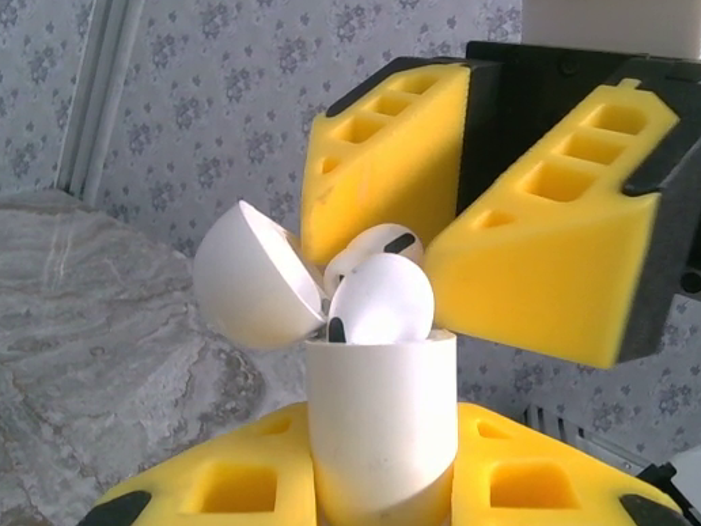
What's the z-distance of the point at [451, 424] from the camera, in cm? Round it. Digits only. 7
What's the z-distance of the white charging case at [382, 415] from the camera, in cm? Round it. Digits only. 7
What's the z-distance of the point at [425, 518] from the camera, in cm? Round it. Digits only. 7
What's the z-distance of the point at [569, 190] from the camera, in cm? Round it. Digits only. 9
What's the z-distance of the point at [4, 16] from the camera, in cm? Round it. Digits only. 59
